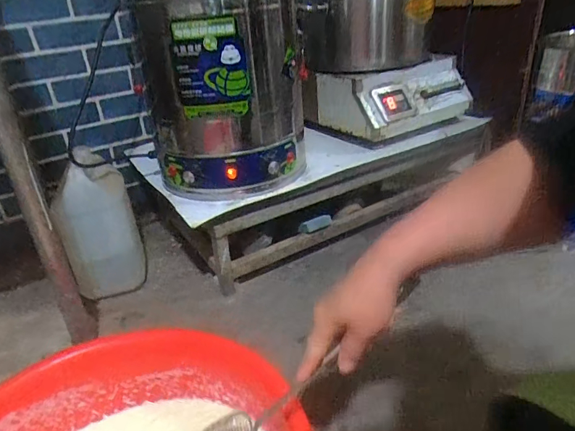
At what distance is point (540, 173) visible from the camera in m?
0.391

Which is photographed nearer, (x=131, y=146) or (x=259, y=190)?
(x=259, y=190)

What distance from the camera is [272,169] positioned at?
38.48 inches

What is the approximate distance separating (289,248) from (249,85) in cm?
43.4

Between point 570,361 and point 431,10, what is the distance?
1.122 metres

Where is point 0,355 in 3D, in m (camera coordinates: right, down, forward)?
(-0.642, 0.313, 0.961)

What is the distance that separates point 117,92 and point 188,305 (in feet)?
2.083

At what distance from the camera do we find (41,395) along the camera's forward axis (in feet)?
2.191

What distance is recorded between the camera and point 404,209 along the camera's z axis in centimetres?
135.0

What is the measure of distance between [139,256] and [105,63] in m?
0.526

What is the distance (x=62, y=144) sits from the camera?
1.242 meters

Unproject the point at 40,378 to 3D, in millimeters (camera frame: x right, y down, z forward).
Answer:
(-380, 251, 663)

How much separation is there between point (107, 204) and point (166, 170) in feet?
0.514

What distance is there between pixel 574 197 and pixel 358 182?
0.788 m

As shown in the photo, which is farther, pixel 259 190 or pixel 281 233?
pixel 281 233

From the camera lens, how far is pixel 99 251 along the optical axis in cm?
104.2

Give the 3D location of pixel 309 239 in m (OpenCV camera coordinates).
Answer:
(0.059, 0.065, 1.172)

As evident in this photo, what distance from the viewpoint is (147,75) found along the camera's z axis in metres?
0.997

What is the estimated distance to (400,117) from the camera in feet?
4.043

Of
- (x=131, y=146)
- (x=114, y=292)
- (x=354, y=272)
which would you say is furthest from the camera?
(x=131, y=146)

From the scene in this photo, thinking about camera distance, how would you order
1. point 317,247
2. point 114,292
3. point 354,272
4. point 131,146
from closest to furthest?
1. point 354,272
2. point 114,292
3. point 317,247
4. point 131,146

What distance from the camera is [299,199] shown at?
1090 millimetres

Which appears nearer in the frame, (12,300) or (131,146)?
(12,300)
